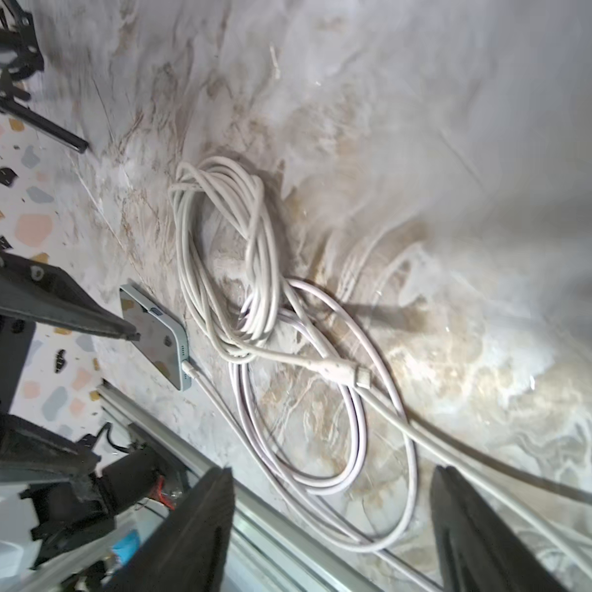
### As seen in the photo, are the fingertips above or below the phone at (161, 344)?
below

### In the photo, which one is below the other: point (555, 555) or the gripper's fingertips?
point (555, 555)

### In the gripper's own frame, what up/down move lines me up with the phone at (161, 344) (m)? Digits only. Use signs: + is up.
-0.117

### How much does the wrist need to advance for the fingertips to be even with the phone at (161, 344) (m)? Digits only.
0.233

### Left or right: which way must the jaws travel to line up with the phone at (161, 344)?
left

